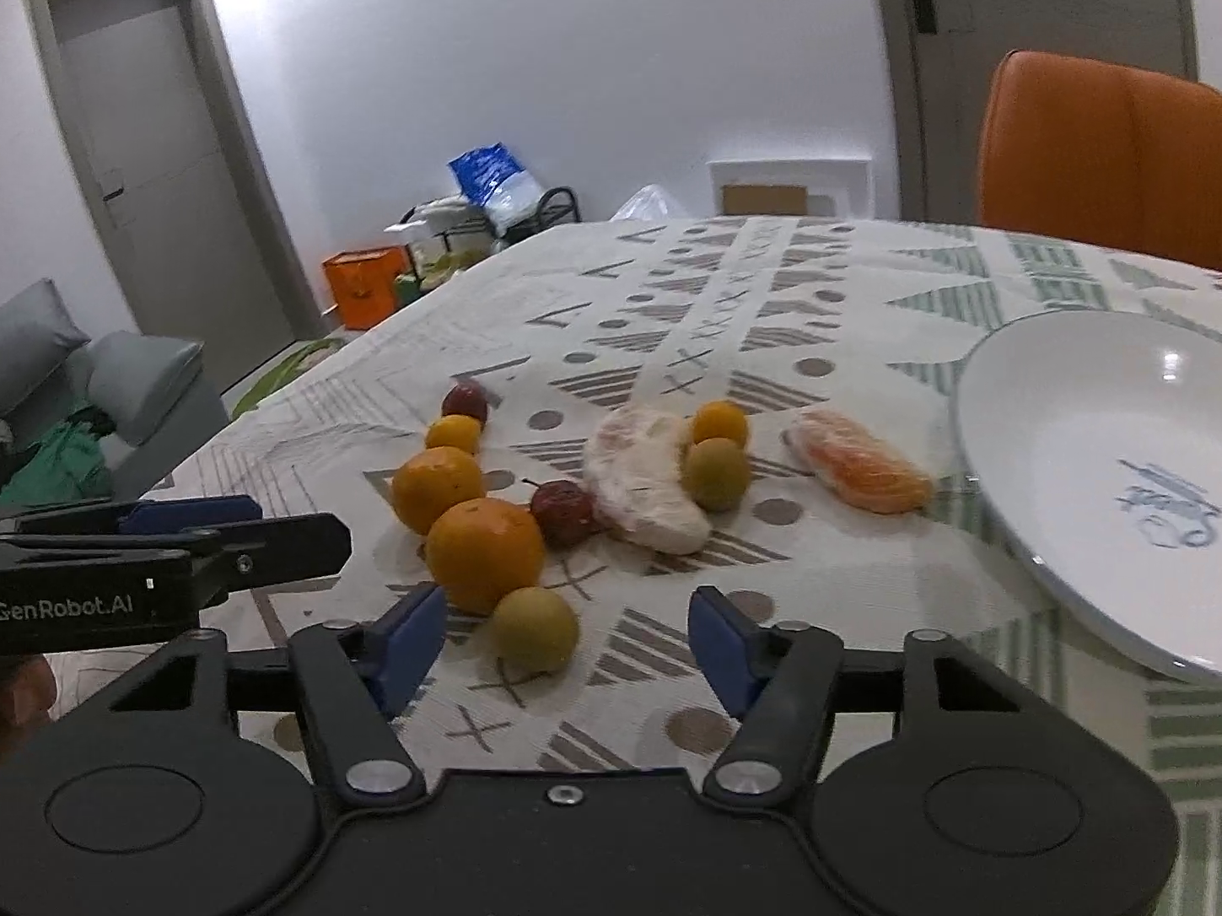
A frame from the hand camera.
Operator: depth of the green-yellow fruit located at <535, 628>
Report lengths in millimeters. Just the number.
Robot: 181
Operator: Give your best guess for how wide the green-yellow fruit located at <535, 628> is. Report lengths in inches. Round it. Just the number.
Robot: 1
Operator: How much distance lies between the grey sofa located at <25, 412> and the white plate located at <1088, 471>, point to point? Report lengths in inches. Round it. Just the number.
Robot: 93
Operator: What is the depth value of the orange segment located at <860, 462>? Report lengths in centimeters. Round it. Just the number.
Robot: 21
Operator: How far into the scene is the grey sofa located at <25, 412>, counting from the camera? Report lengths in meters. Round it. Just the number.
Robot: 1.49
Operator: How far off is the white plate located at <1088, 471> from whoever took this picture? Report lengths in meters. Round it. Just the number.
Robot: 0.18
